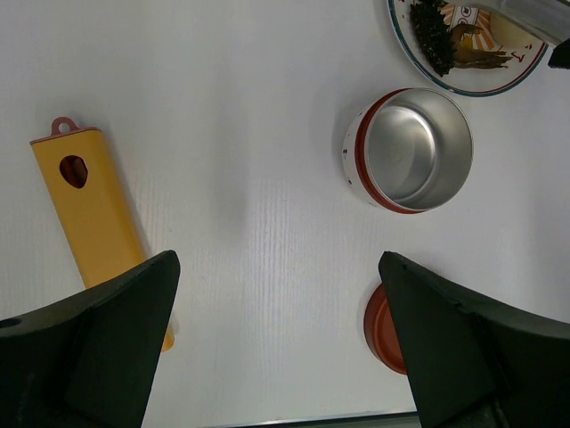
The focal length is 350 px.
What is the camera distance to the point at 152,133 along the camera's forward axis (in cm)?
31.0

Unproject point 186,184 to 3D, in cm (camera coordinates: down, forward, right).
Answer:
(-3.0, 32.0, -9.2)

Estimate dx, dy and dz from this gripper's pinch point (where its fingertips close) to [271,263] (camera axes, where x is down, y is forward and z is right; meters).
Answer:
(0.026, 0.195, -0.013)

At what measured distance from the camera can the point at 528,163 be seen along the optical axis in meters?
0.40

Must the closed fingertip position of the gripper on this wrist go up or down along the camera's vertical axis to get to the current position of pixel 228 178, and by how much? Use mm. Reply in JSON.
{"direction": "up", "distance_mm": 56}

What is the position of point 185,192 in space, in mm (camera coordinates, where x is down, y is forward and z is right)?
(-23, 320, -93)

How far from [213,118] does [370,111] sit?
0.468 feet

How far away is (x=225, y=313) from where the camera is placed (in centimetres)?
33.8

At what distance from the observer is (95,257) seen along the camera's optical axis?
0.28m

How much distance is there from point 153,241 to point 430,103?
29.1cm

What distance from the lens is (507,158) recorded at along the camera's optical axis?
39.5 centimetres

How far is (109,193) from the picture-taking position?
0.28 metres

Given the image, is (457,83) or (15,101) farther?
(457,83)

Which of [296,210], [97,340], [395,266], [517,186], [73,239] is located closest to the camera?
[97,340]

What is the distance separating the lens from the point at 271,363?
352 millimetres

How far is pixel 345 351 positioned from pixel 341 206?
0.15m

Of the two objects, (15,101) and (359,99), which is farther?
(359,99)

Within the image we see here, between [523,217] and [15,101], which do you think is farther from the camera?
[523,217]

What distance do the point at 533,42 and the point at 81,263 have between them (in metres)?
0.49

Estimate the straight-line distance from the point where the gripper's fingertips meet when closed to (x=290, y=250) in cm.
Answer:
19.8

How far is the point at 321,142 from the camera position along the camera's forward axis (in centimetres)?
34.5

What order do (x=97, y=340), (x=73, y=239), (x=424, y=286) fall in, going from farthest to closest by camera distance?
1. (x=73, y=239)
2. (x=424, y=286)
3. (x=97, y=340)

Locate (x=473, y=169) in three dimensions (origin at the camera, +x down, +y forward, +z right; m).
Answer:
(-0.053, 0.386, 0.209)

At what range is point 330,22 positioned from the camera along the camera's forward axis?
1.107 feet

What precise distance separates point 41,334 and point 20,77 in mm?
310

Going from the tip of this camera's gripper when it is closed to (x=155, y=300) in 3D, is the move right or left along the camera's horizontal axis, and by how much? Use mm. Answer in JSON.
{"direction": "left", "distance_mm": 44}

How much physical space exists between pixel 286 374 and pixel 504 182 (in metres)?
0.33
